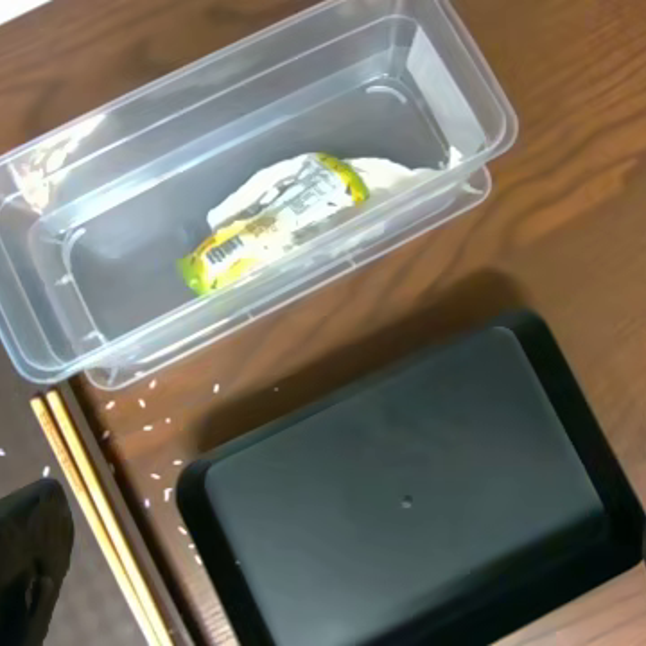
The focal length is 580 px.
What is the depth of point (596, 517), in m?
0.407
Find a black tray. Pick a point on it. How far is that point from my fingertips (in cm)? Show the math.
Where the fingertips would meet: at (348, 533), depth ≈ 9.5 cm
Black tray: at (420, 510), depth ≈ 40.6 cm
Forward = object depth - fingertip depth = 40.6 - 9.5 = 31.1 cm
Right of the fingertips ≈ 5.0 cm
Down from the fingertips ≈ 9.8 cm
Total distance = √(forward² + right² + down²) = √(31.1² + 5.0² + 9.8²) = 33.0 cm
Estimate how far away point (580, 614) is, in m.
0.402
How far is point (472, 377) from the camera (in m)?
0.418
